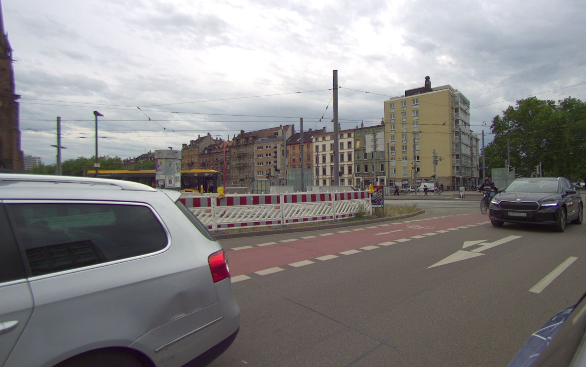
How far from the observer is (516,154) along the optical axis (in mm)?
69918

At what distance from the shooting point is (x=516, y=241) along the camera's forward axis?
7446mm

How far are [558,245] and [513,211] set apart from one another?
8.77 ft

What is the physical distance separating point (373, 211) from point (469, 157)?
79.2 m

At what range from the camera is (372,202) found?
41.6 ft

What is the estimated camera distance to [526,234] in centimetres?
853

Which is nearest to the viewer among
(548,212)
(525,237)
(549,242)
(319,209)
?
(549,242)

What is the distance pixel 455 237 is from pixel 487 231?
63.9 inches

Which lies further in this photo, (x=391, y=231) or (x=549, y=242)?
(x=391, y=231)

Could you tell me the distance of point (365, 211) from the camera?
12146 mm

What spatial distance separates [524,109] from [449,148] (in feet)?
59.9

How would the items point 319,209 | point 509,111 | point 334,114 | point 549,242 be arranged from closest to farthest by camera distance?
point 549,242
point 319,209
point 334,114
point 509,111

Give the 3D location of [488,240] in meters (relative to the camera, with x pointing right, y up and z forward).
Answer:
(4.80, -1.33, 7.70)

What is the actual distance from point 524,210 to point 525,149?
73.8 metres

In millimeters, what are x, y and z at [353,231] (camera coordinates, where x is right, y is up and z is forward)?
(1775, -1360, 9170)

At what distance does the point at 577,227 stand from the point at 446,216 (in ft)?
13.2

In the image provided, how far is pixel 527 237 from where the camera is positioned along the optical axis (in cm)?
799

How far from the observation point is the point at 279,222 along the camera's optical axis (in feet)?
31.9

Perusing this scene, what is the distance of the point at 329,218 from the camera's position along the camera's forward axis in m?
10.8

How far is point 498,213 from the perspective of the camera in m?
9.98

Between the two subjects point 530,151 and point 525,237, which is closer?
point 525,237

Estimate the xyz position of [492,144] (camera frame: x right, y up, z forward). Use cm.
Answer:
(4733, 883, 7414)

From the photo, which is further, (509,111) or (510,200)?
(509,111)
